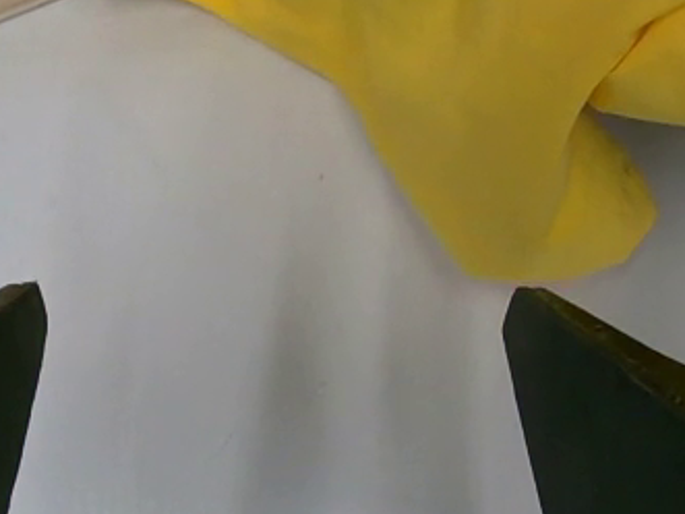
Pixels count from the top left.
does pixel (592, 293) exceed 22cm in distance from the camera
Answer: yep
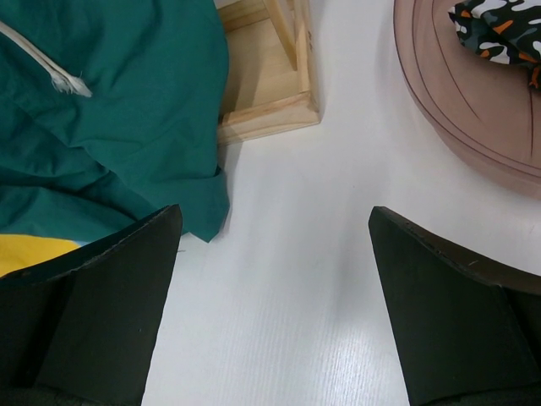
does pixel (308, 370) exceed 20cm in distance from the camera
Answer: yep
